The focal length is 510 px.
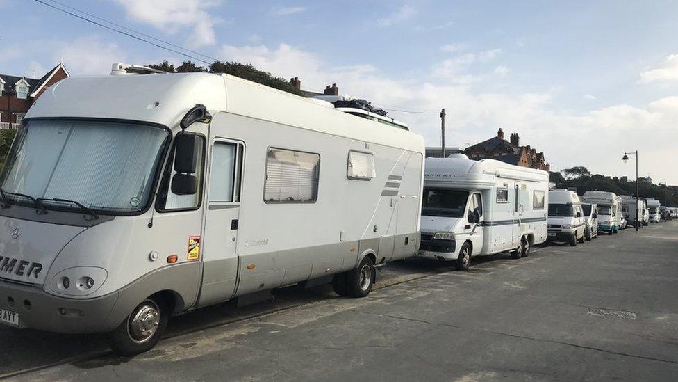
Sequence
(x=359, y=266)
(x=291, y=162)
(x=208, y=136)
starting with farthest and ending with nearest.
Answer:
(x=359, y=266) → (x=291, y=162) → (x=208, y=136)

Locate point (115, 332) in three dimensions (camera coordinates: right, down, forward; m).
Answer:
(-2.31, 1.46, 5.23)

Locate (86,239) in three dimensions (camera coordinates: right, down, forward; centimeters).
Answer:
(-241, 46, 482)

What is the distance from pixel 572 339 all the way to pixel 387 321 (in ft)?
8.31

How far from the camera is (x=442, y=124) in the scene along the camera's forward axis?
102ft

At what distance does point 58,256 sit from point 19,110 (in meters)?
51.8

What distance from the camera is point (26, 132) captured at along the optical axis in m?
5.82

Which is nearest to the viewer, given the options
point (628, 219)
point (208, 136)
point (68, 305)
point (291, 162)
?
point (68, 305)

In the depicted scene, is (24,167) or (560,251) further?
(560,251)

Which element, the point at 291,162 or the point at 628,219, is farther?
the point at 628,219

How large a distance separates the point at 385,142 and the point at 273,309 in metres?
3.69

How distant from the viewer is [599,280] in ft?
41.4

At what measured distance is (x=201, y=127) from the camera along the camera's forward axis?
5695 millimetres

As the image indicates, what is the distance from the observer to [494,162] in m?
14.7

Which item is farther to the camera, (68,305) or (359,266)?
(359,266)

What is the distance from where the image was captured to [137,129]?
534 centimetres

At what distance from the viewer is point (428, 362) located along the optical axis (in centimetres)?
573

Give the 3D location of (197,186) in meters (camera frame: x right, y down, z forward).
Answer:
(-1.56, -0.05, 5.59)

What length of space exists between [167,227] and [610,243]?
26.0 meters

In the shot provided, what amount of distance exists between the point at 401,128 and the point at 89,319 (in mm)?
7180

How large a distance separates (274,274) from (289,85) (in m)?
29.2

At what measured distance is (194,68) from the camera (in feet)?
103

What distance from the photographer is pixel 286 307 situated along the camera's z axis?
828 centimetres
